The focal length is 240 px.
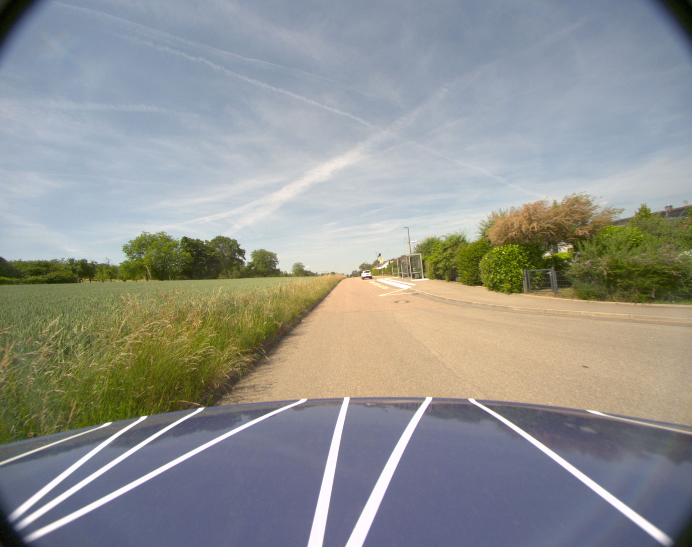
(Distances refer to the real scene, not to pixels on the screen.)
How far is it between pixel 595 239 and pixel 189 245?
268 ft

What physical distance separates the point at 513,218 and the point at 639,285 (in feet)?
15.5

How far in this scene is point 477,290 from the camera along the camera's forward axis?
46.5ft

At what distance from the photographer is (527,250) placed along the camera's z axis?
11284 mm

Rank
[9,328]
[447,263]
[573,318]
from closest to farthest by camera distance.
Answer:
[9,328]
[573,318]
[447,263]

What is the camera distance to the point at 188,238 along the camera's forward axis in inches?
2704

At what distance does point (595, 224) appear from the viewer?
34.2 ft

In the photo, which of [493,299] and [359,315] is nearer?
[359,315]

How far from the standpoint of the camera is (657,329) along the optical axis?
626cm

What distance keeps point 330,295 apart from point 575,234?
1441cm

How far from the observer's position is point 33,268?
55991 millimetres

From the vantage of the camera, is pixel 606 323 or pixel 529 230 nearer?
pixel 606 323

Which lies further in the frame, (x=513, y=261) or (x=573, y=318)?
(x=513, y=261)

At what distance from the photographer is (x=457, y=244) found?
17.1m

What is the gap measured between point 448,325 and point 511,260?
6.44 m

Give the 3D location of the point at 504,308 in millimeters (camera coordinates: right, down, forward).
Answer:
(6132, 1247, 9503)

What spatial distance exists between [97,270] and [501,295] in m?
111

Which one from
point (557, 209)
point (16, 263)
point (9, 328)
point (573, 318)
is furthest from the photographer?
point (16, 263)

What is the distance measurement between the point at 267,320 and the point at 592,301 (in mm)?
11585

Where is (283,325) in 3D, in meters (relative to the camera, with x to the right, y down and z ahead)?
(-1.67, 1.29, 6.36)

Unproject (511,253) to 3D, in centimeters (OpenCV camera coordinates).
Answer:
(768, -106, 1138)

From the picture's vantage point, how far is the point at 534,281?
11.3 m

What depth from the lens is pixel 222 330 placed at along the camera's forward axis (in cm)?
448
